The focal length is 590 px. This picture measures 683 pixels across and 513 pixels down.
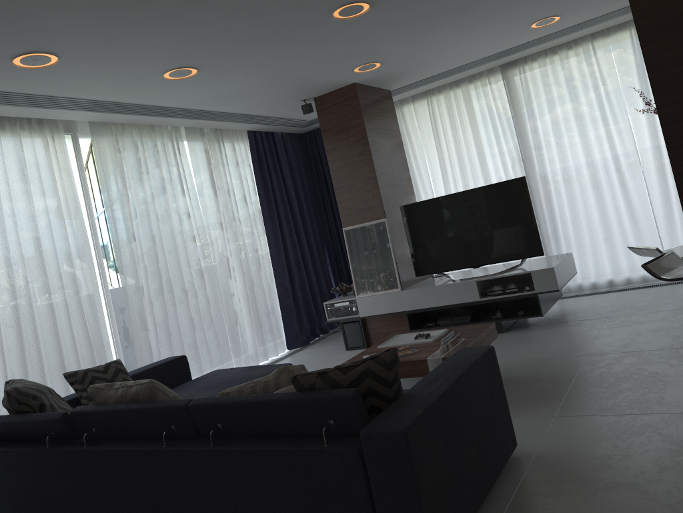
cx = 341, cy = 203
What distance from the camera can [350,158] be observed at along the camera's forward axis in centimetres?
579

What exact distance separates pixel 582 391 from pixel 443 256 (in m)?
2.33

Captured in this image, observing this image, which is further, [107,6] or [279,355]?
[279,355]

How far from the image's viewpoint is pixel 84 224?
4.86 metres

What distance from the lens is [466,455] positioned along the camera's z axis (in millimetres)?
2207

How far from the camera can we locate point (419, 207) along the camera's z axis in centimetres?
561

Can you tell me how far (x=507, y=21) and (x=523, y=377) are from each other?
2820 mm

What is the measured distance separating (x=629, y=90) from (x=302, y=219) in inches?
155

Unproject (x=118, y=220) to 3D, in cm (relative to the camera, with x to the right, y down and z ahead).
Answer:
(-195, 15, 514)

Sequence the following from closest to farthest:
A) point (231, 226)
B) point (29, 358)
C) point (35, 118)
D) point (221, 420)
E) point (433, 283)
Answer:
point (221, 420) < point (29, 358) < point (35, 118) < point (433, 283) < point (231, 226)

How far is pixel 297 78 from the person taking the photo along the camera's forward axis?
5.13m

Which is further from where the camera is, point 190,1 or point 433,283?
point 433,283

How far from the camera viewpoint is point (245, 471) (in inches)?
87.2

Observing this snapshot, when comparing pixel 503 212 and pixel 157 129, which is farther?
pixel 157 129

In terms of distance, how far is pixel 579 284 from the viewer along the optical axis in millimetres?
6211

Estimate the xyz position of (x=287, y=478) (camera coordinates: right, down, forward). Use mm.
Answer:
(-193, 984, 2114)

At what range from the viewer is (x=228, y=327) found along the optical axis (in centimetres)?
593

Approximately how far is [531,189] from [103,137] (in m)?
4.33

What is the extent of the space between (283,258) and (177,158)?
5.76 ft

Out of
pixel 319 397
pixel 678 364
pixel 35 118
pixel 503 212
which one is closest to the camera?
pixel 319 397

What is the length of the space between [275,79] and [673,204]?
3994mm

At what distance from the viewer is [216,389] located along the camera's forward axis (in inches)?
155

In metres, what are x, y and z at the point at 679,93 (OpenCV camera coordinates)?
(1.24, -0.40, 2.16)
